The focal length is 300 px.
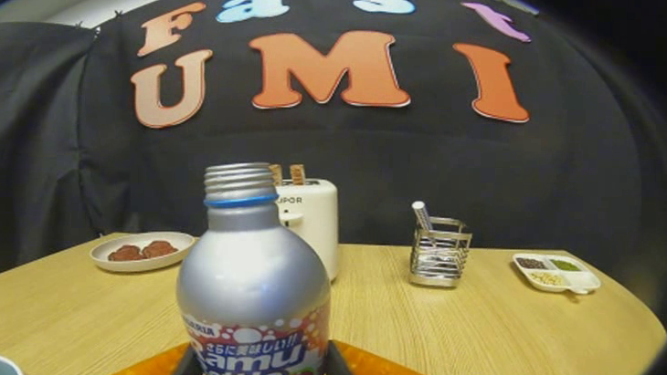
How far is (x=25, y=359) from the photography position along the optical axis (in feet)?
0.41

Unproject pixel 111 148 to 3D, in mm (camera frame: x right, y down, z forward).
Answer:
(-630, -171, 701)

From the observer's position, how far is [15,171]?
49.5 centimetres

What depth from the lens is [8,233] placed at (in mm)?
459

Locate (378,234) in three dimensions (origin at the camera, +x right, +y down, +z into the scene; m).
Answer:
(0.113, 0.128, 0.723)

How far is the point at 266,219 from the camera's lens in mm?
110

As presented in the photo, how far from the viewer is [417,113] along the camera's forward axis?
2.231 feet

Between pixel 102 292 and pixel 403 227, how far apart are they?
651 millimetres

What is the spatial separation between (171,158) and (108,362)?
684 millimetres

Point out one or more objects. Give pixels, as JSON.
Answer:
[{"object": "wooden table", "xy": [483, 316]}]

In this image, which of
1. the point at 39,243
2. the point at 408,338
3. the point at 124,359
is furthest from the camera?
the point at 39,243

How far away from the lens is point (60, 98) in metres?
0.62

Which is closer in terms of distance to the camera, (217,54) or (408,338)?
(408,338)

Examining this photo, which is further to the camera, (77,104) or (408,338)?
(77,104)

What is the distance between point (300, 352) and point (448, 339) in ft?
0.83

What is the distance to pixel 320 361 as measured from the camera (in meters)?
0.12

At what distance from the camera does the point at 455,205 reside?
2.286 feet

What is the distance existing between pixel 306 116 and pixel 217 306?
25.99 inches
